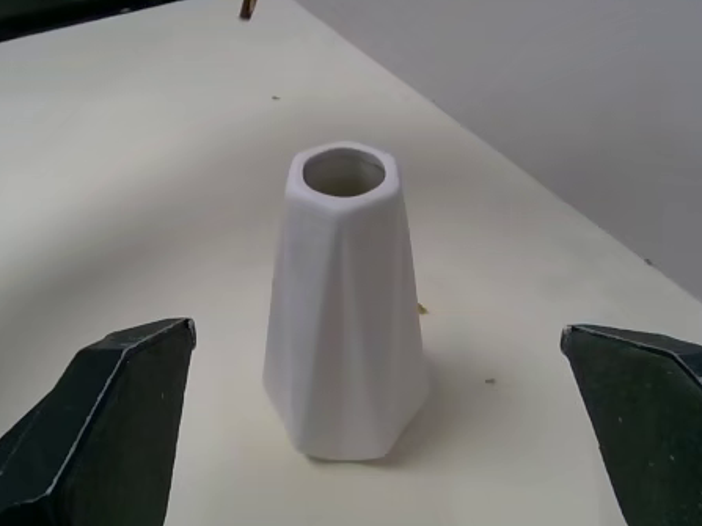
Quick one: depth of point x=676, y=443? Use a full sentence. -> Relative to the camera, point x=676, y=443 sits at a depth of 7.6 cm.
From the camera, how far is the short vase? Use a full sentence. -> The short vase lies at roughly 23.4 cm from the camera.
Figure out the depth difference between point x=286, y=305 and the closer point x=140, y=350
Use a full sentence. -> Point x=286, y=305 is farther from the camera than point x=140, y=350 by 17.1 cm.
